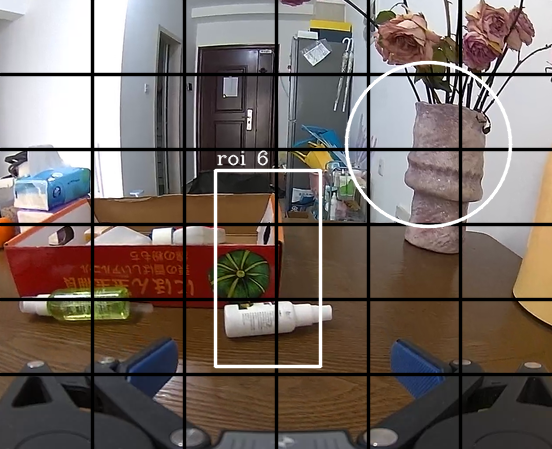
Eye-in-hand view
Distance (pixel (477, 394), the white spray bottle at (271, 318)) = 21.6 cm.
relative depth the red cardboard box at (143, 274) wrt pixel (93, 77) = -208.7 cm.
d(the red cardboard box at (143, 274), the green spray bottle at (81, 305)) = 7.3 cm.
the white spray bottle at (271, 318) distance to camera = 27.3 cm.
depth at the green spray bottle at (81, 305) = 27.5 cm.
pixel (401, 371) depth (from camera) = 11.2 cm.
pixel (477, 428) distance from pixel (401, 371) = 6.8 cm.
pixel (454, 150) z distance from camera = 43.7 cm.
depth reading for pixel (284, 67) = 433.9 cm.
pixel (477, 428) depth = 4.7 cm.
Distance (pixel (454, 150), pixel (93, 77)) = 298.6 cm.
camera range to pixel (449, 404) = 6.0 cm.
